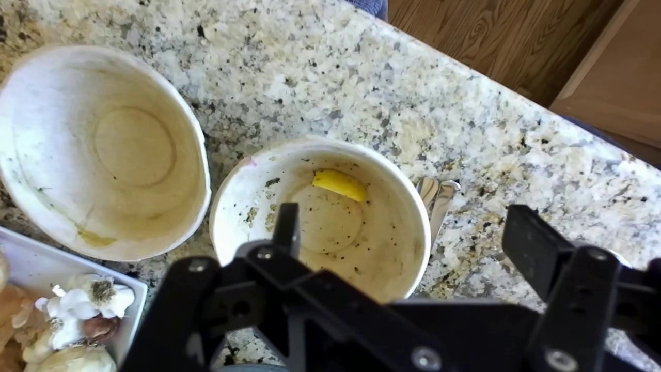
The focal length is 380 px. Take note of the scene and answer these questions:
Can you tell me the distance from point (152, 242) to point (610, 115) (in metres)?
0.99

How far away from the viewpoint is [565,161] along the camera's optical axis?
1.223 ft

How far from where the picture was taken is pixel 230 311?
113 mm

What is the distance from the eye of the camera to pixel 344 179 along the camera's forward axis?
0.38 meters

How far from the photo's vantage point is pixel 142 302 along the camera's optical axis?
427mm

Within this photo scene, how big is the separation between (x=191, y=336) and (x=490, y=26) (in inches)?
53.87

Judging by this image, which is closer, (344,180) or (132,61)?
(132,61)

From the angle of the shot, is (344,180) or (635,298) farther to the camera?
(344,180)

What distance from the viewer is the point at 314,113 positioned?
14.65 inches

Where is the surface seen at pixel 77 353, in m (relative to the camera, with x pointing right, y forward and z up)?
(-0.287, 0.426, -0.187)

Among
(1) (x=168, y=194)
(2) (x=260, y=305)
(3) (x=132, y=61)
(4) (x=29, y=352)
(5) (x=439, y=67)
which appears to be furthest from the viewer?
(4) (x=29, y=352)

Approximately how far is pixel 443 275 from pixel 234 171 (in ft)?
0.83

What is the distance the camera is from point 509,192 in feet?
1.26

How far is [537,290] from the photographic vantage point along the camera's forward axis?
13.5cm

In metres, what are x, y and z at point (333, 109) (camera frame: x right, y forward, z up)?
(0.000, 0.369, 0.075)

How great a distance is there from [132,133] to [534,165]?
1.323ft

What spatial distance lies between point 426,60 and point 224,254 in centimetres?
26.5

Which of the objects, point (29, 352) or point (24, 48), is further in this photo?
point (29, 352)

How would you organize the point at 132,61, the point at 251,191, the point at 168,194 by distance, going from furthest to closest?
the point at 168,194 > the point at 251,191 > the point at 132,61

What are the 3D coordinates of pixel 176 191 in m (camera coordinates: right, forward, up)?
(-0.164, 0.399, -0.005)

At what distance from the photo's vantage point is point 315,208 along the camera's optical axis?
404 millimetres

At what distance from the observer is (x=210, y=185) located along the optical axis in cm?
40.7

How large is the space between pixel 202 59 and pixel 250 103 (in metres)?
0.06
